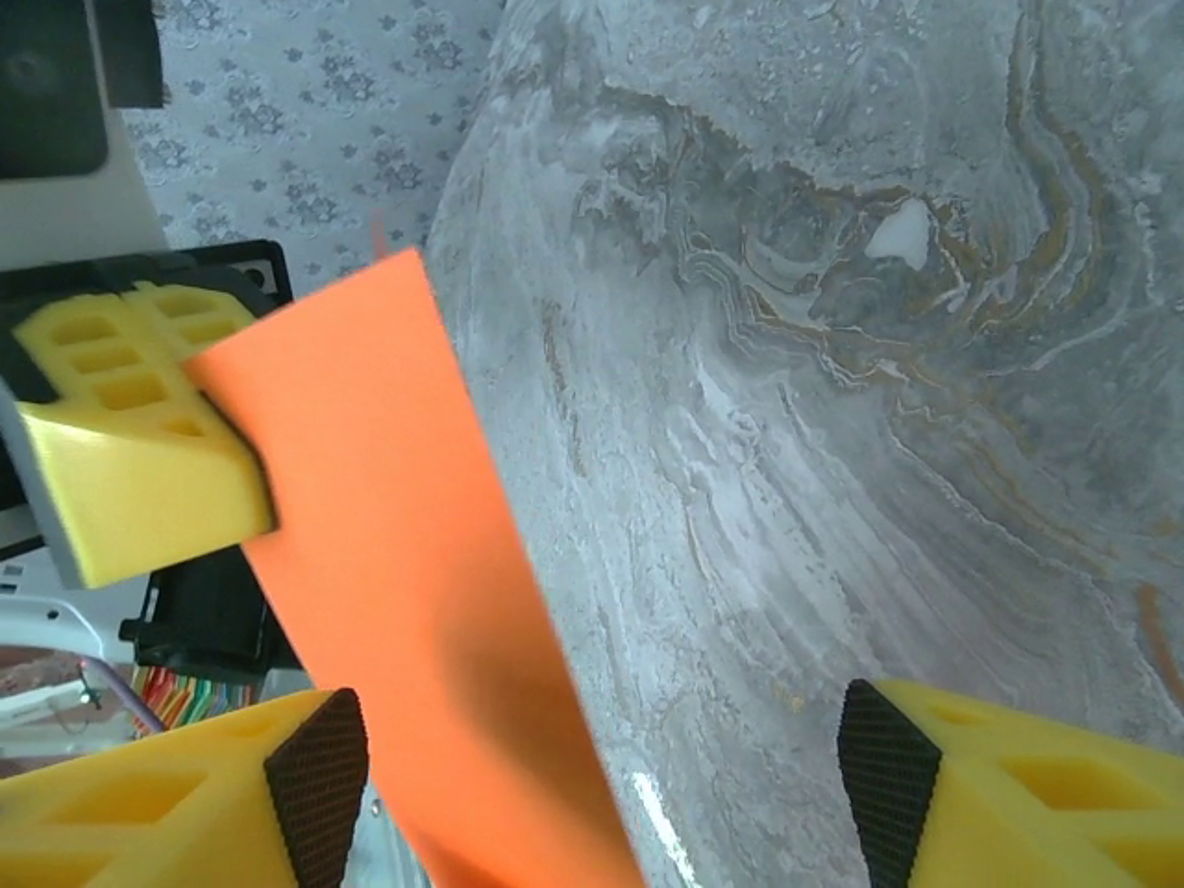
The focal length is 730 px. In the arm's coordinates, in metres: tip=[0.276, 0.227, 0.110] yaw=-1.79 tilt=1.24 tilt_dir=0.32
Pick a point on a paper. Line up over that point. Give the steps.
Paper: pixel (407, 574)
Going straight down, the gripper lands at: (1019, 750)
Error right in the image ≈ -0.019 m
Error up in the image ≈ 0.021 m
Image right, in the arm's axes = (cos(yaw), sin(yaw)) = (cos(-1.79), sin(-1.79)) = (-0.217, -0.976)
Image up, in the arm's axes = (-sin(yaw), cos(yaw)) = (0.976, -0.217)
Move = error right * image right + error up * image up = -0.019 * (-0.217, -0.976) + 0.021 * (0.976, -0.217) = (0.025, 0.014) m
New position = tip + move = (0.276, 0.227) + (0.025, 0.014) = (0.301, 0.241) m
Distance to move = sqrt(0.025^2 + 0.014^2) = 0.029 m
Lined up before moving (within 0.02 m)? 0.029 >= 0.02, so no
